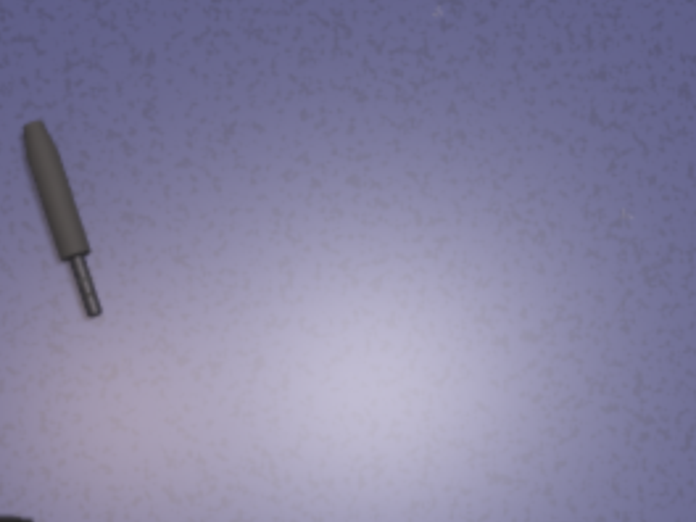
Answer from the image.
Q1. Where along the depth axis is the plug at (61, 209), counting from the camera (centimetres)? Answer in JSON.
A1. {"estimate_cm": 23.0}

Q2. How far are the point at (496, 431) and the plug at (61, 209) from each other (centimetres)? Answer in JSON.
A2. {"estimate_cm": 11.1}

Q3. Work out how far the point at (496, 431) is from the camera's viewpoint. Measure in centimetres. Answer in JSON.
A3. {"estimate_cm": 24.8}

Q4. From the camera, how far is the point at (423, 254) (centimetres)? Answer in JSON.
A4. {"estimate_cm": 25.2}

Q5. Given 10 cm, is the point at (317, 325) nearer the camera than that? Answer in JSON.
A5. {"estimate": false}

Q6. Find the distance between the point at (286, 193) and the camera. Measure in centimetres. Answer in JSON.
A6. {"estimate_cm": 24.8}

